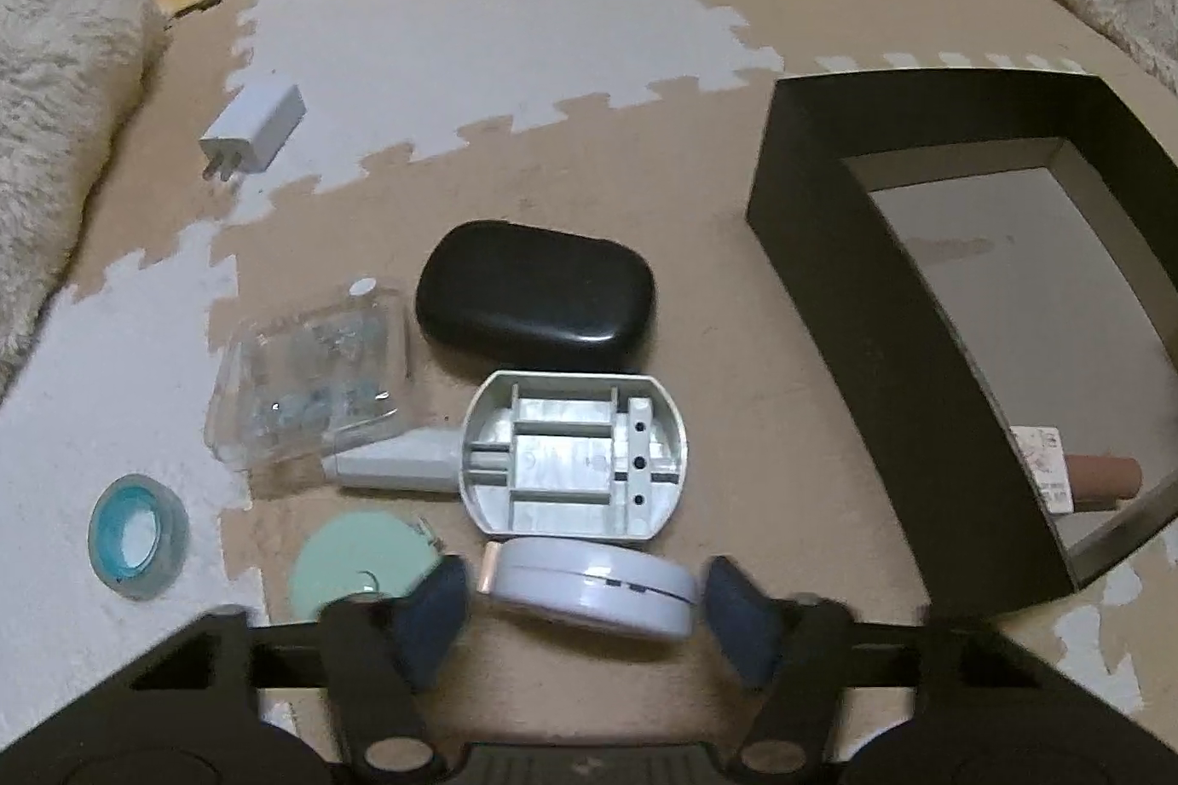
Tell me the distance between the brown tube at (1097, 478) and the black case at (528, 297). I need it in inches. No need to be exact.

8 inches

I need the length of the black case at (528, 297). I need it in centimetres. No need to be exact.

8 centimetres

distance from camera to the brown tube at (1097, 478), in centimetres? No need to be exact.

17 centimetres

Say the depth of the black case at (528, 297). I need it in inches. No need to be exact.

8 inches

